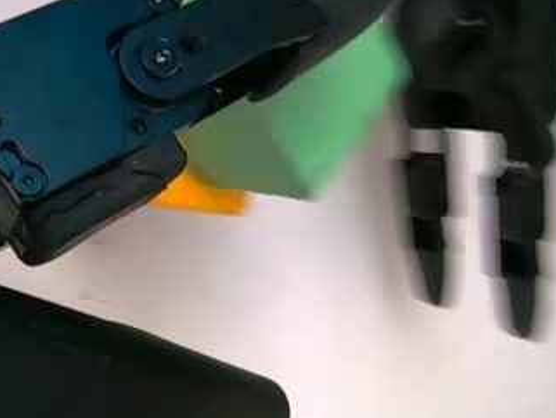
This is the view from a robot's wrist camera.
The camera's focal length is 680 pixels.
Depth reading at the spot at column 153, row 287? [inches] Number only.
12.8

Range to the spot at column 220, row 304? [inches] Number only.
14.1

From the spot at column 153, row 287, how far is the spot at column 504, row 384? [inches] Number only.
15.8

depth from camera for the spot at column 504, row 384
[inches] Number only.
24.0

